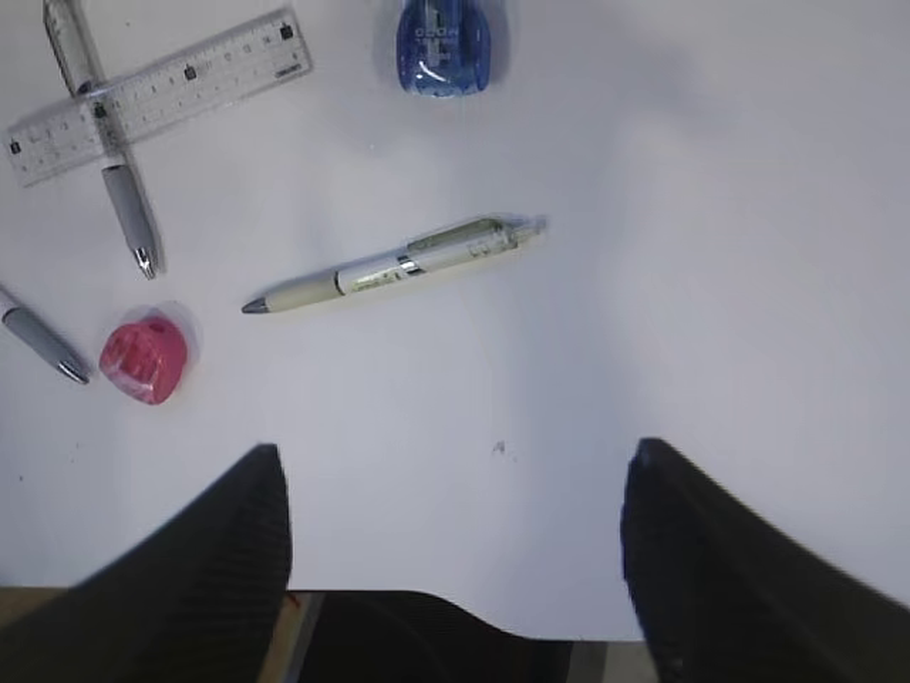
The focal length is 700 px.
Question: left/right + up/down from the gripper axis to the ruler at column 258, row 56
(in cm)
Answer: left by 8.2, up by 4.8

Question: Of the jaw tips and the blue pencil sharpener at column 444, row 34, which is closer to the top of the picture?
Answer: the blue pencil sharpener at column 444, row 34

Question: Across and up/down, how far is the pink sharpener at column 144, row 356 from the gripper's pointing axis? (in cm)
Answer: left by 14.7, down by 8.9

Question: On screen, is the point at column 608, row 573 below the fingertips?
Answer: yes

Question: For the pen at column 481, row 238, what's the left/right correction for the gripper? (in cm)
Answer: right by 1.6

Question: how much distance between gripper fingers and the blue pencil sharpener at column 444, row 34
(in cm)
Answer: 20.4

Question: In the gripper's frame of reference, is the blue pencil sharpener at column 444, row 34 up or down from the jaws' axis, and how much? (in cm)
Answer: up by 5.9

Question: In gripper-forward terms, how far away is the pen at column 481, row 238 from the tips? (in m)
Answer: 0.183

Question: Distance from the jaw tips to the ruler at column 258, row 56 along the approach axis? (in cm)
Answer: 23.8

